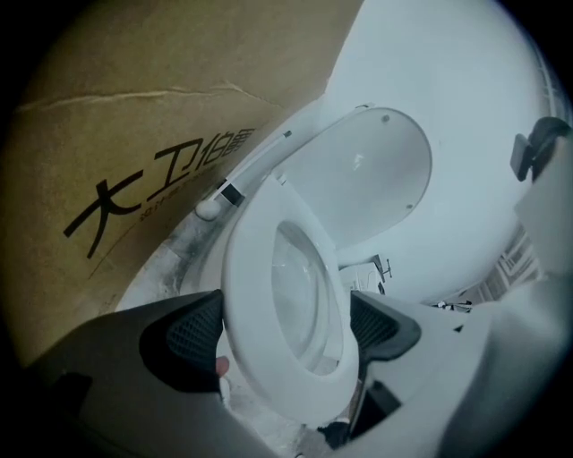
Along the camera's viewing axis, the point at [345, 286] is 0.77 metres out.
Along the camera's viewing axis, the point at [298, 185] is 0.34 metres out.
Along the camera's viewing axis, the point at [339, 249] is 0.47 metres out.
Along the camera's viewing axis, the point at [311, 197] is 0.36 metres out.
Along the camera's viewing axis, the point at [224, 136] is 0.17 metres out.
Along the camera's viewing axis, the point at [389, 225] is 0.39 metres out.
